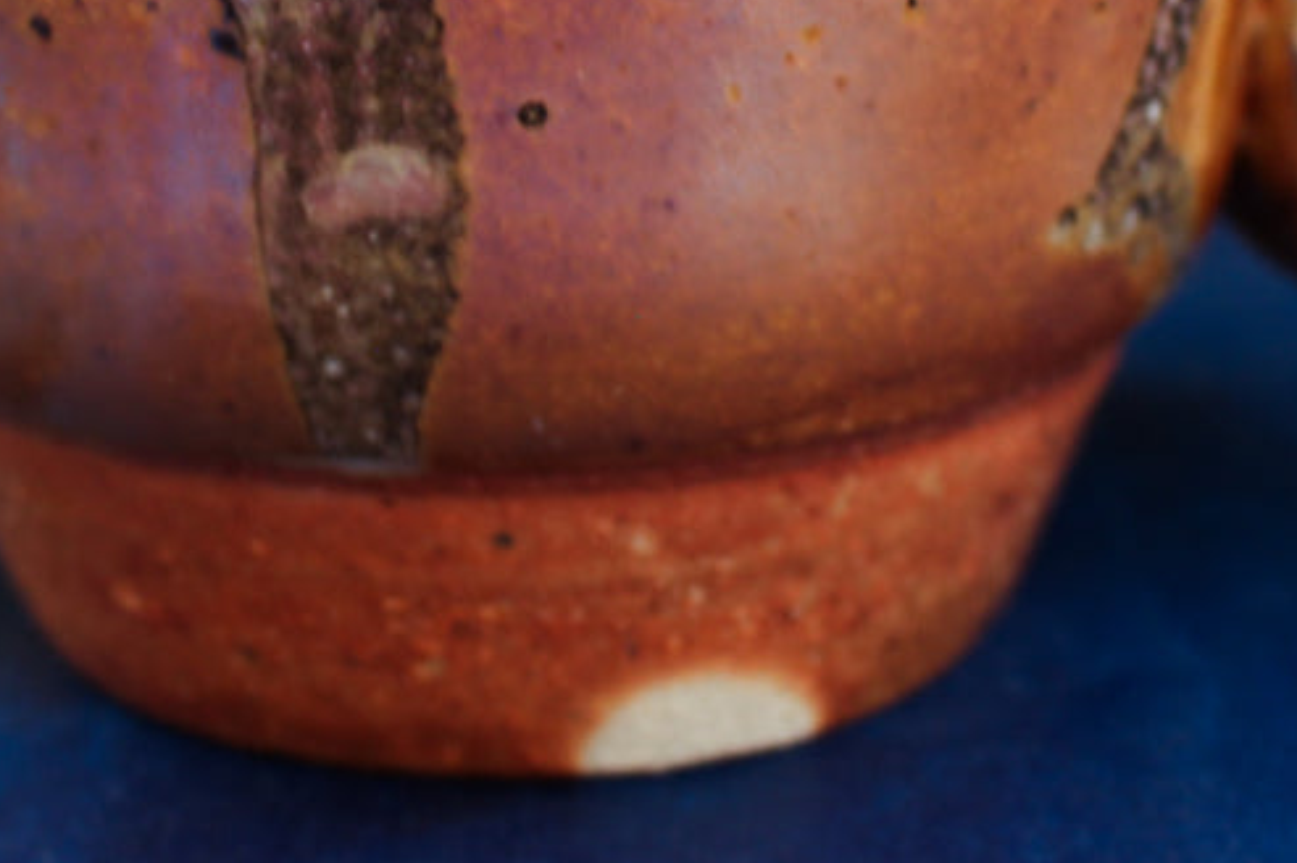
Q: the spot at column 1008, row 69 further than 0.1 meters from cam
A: yes
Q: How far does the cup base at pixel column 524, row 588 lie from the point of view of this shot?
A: 0.195 meters
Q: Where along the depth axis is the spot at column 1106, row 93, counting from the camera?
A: 0.193 meters
